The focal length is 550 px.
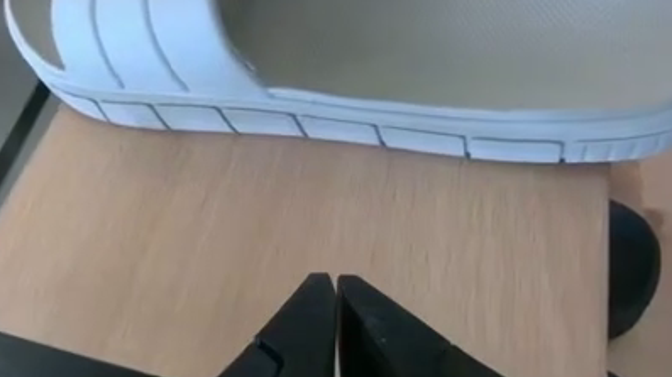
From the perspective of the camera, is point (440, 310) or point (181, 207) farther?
point (181, 207)

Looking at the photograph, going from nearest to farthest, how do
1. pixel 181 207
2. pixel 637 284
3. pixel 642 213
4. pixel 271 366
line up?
pixel 271 366
pixel 181 207
pixel 637 284
pixel 642 213

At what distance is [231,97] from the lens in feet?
0.510

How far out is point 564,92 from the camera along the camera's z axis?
0.491 feet

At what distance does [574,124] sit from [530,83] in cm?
1.6

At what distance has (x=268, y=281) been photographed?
0.159m

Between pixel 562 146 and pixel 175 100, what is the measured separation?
4.36 inches

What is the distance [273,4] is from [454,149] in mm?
76

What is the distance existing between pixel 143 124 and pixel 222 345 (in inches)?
3.22

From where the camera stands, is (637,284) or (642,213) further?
(642,213)

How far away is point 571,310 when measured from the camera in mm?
144

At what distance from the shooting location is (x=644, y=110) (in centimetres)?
14.3

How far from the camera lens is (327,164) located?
17.5 cm

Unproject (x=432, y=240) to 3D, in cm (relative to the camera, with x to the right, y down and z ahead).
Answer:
(2.7, 1.5, 15.9)

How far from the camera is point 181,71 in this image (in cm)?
15.0

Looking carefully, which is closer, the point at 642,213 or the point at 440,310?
the point at 440,310

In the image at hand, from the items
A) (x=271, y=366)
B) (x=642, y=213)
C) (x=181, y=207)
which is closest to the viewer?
(x=271, y=366)

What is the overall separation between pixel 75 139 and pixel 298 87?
3.66 inches

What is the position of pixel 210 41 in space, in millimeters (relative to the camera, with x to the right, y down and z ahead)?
(-33, -38, 141)

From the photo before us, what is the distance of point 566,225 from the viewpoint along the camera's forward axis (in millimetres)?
155

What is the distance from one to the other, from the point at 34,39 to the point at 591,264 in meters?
0.189

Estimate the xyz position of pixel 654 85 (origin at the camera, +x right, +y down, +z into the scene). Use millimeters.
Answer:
(79, -26, 144)

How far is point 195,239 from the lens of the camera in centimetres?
16.9
